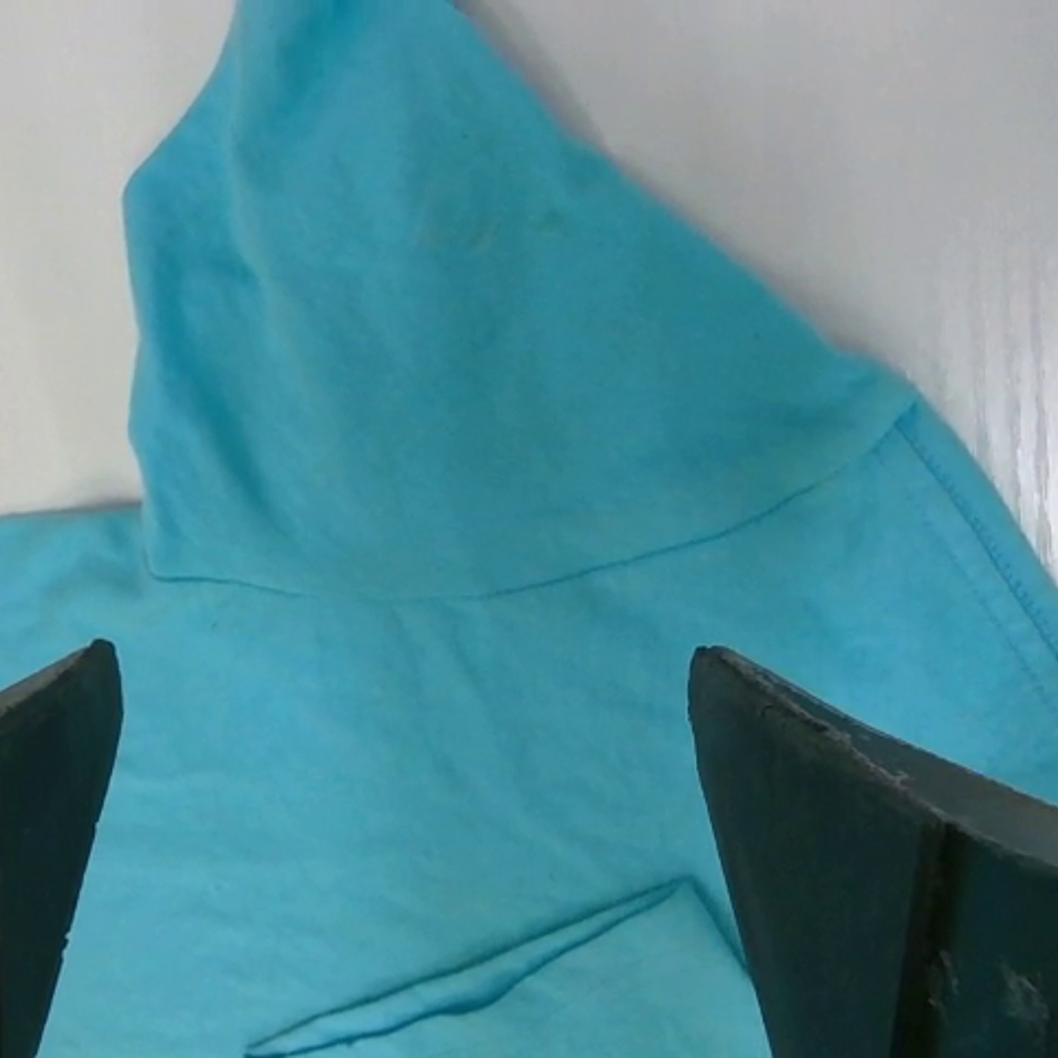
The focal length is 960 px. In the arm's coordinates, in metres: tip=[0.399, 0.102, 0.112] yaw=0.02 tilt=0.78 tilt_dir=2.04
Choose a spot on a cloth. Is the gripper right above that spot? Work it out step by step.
Cloth: pixel (527, 468)
Going straight down, the gripper lands at: (560, 558)
Gap right in the picture ≈ -0.009 m
Gap up in the picture ≈ 0.021 m
Picture right, in the arm's axes = (cos(yaw), sin(yaw)) = (cos(0.02), sin(0.02)) = (1.000, 0.020)
Picture up, in the arm's axes = (-sin(yaw), cos(yaw)) = (-0.020, 1.000)
Move = gap right × picture right + gap up × picture up = -0.009 × (1.000, 0.020) + 0.021 × (-0.020, 1.000) = (-0.009, 0.021) m
Goal = tip + move = (0.399, 0.102) + (-0.009, 0.021) = (0.390, 0.123) m
Distance to move = √((-0.009)² + 0.021²) = 0.023 m
Lined up (within 0.02 m)? 0.023 ≥ 0.02, so no
